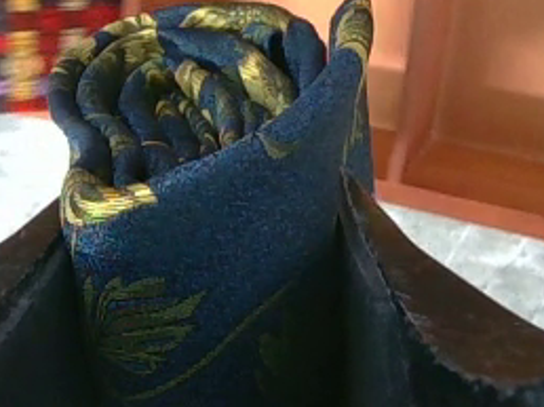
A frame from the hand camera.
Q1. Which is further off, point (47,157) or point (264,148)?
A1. Point (47,157)

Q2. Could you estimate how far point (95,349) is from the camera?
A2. 4.6 inches

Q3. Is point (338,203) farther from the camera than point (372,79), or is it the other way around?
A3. Point (372,79)

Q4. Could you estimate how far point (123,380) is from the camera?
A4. 4.7 inches

